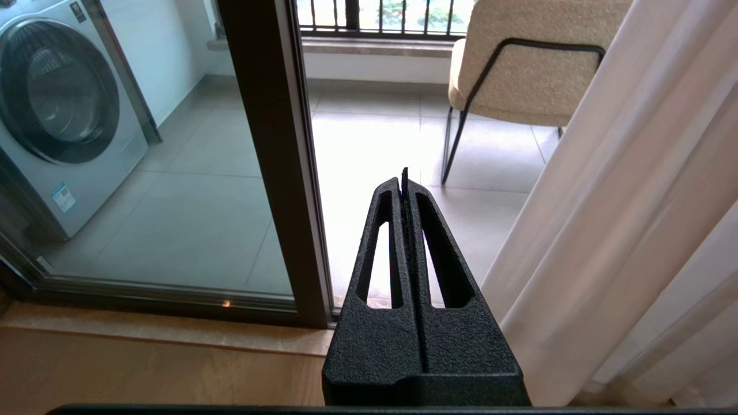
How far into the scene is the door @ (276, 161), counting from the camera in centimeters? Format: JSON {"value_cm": 73}
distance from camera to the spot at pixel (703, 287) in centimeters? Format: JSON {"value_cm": 71}
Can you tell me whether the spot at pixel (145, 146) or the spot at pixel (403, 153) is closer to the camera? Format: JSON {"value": "spot at pixel (145, 146)"}
